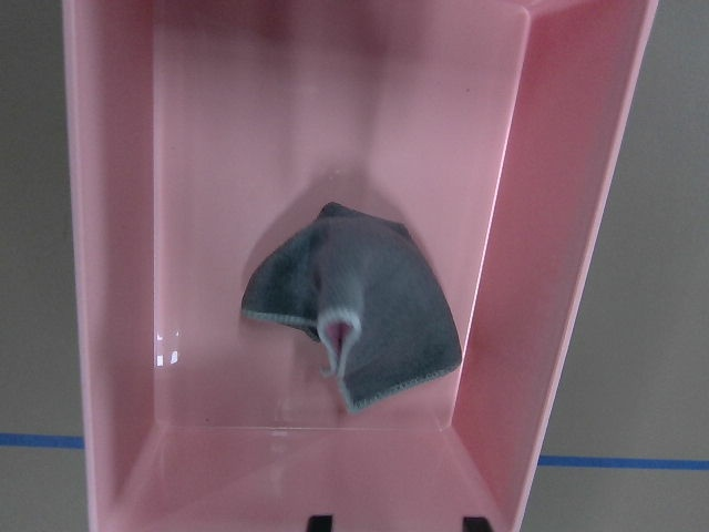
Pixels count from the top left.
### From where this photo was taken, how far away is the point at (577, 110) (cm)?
27.1

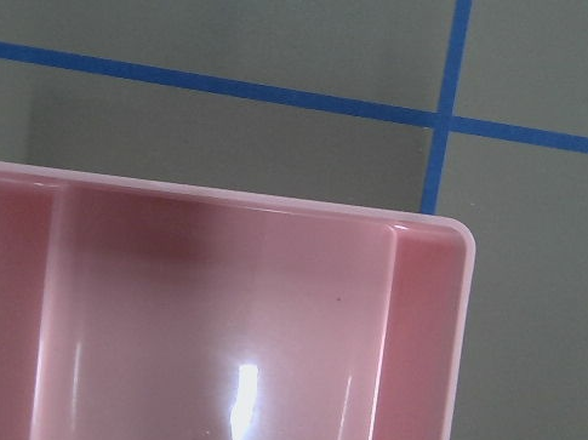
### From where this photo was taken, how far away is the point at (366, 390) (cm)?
37.1

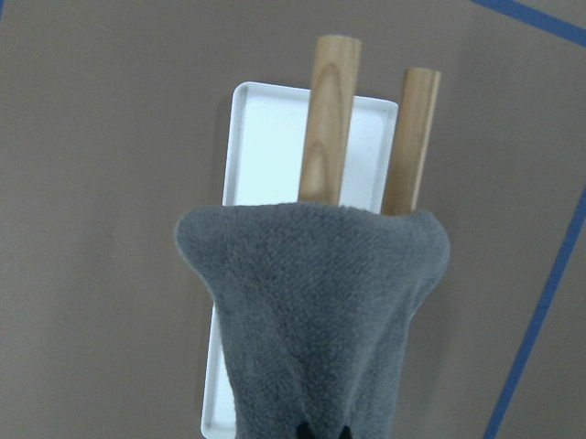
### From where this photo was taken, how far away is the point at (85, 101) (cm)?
25.3

